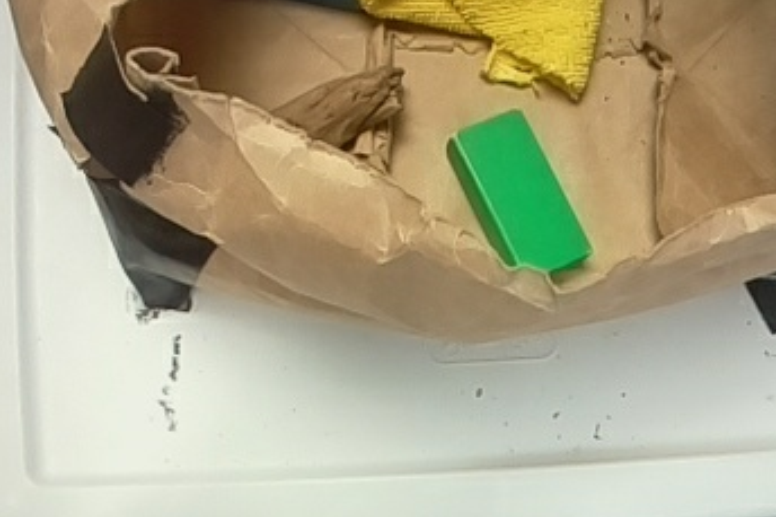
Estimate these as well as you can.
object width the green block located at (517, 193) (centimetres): 3.2
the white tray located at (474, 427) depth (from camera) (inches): 10.9
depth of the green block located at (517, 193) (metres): 0.269
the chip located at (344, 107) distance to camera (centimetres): 26.1
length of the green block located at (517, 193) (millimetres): 62
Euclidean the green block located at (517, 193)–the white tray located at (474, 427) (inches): 3.4
